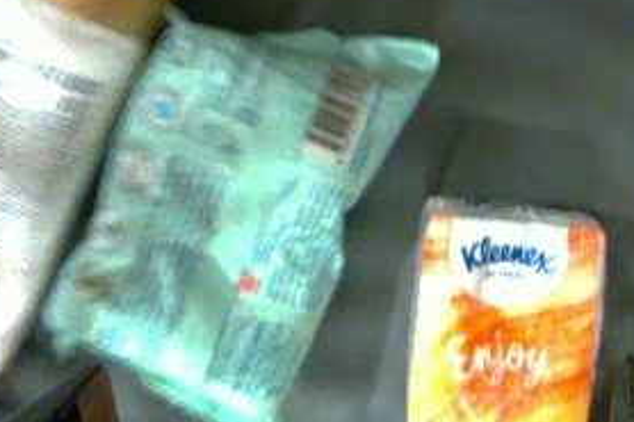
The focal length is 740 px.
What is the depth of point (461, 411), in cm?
21.9
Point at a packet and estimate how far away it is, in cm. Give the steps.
Pixel: (263, 119)
Edges: (153, 385), (304, 33)
Span in pixels = sqrt((304 - 153)^2 + (385 - 33)^2) = 383 px
True span: about 10.6 cm
Depth = focal length * true span / span in pixels = 740 * 10.6 / 383 = 20.5 cm
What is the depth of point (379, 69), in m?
0.22
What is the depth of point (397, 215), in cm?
24.1
